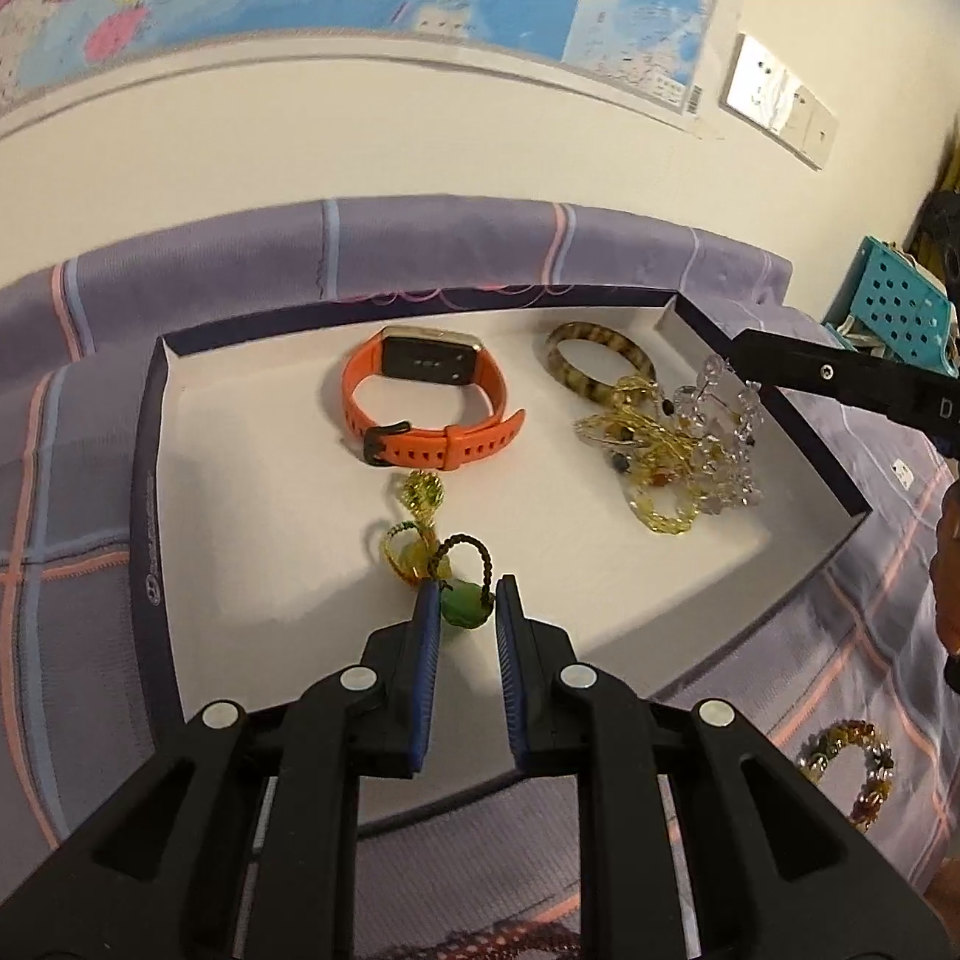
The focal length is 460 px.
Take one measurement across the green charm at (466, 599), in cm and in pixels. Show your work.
Physical span ≈ 1.4 cm
Edges: (466, 581), (466, 628)
Apparent span = 628 - 581 = 47 px
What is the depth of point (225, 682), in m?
0.108
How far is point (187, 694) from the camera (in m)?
0.102
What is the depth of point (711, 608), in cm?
15.1
